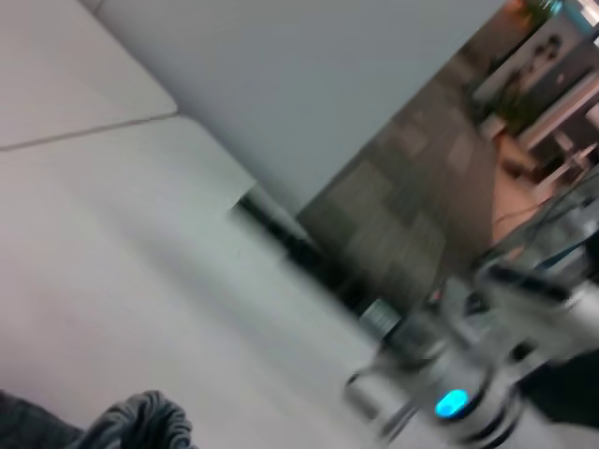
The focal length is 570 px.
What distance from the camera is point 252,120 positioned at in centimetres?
75.7

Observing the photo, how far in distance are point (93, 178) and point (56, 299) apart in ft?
0.53

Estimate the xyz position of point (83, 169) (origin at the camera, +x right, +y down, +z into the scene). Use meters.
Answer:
(-0.199, -0.055, 0.546)

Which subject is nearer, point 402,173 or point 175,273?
point 175,273

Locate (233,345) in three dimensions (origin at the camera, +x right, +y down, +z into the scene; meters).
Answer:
(-0.053, 0.106, 0.509)

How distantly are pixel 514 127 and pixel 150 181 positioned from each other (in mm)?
5688

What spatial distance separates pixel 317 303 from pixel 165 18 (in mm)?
427

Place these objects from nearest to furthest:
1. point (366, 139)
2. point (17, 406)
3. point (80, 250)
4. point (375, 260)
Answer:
point (17, 406) < point (80, 250) < point (366, 139) < point (375, 260)

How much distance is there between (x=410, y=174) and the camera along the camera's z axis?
3.39 metres

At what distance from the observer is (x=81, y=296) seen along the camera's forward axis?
441mm

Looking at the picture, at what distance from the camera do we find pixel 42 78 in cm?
60.7

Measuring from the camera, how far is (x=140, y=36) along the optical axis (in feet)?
2.54

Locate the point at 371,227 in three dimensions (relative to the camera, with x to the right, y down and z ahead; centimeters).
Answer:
(34.3, 0.4, 250.8)

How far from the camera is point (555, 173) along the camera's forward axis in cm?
522.4

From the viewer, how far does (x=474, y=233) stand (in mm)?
3402

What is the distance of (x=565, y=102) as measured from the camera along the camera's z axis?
5.36 metres

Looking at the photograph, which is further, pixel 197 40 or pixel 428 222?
pixel 428 222

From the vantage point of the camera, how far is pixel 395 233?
8.654 ft

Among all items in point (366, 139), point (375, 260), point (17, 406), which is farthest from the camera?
point (375, 260)

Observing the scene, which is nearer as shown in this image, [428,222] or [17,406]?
[17,406]

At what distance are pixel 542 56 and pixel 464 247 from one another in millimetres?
3272

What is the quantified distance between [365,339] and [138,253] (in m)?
0.28

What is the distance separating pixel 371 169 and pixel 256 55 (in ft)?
7.67
